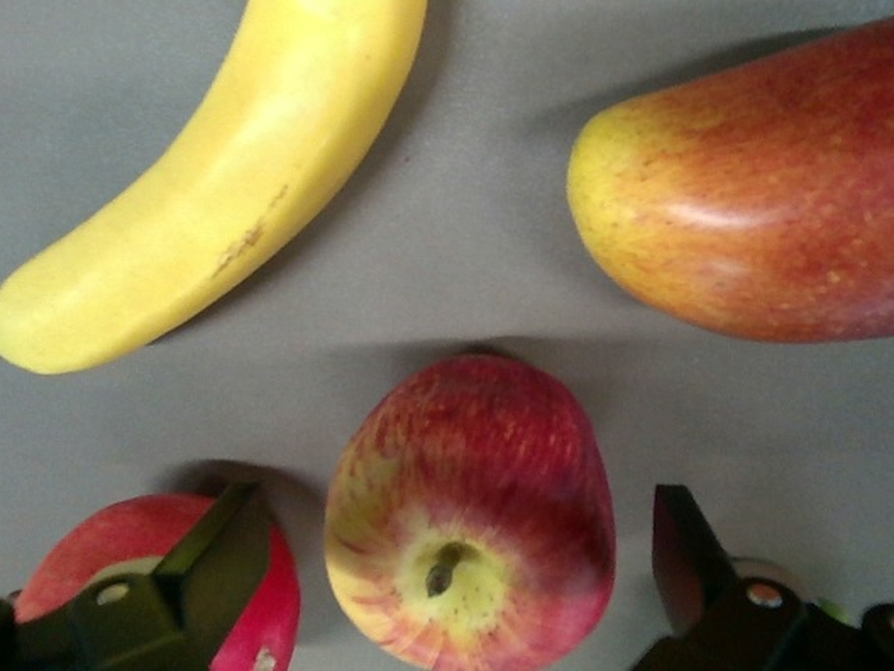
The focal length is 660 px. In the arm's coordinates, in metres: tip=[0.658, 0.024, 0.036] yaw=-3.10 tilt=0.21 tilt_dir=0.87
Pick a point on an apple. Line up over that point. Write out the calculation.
Apple: pixel (471, 543)
Where the gripper would land: (460, 519)
Offset right in the picture ~ 0.007 m
Offset up in the picture ~ 0.010 m, ignoring height (the point only appears below the landing spot because of the viewpoint)
Picture right, in the arm's axes = (cos(yaw), sin(yaw)) = (cos(-3.10), sin(-3.10)) = (-0.999, -0.042)
Picture up, in the arm's axes = (-sin(yaw), cos(yaw)) = (0.042, -0.999)
Move = offset right * picture right + offset up * picture up = 0.007 * (-0.999, -0.042) + 0.010 * (0.042, -0.999) = (-0.007, -0.010) m
Target = tip + move = (0.658, 0.024) + (-0.007, -0.010) = (0.651, 0.014) m
Length of the move = sqrt((-0.007)**2 + (-0.010)**2) = 0.012 m
Lined up before moving (within 0.02 m)? 0.012 < 0.02, so yes
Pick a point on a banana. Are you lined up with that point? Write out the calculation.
Banana: pixel (305, 87)
Where the gripper would land: (460, 519)
Offset right in the picture ~ -0.031 m
Offset up in the picture ~ 0.104 m
Picture right, in the arm's axes = (cos(yaw), sin(yaw)) = (cos(-3.10), sin(-3.10)) = (-0.999, -0.042)
Picture up, in the arm's axes = (-sin(yaw), cos(yaw)) = (0.042, -0.999)
Move = offset right * picture right + offset up * picture up = -0.031 * (-0.999, -0.042) + 0.104 * (0.042, -0.999) = (0.035, -0.103) m
Target = tip + move = (0.658, 0.024) + (0.035, -0.103) = (0.693, -0.079) m
Length of the move = sqrt(0.035**2 + (-0.103)**2) = 0.109 m
Lined up (within 0.02 m)? 0.109 >= 0.02, so no
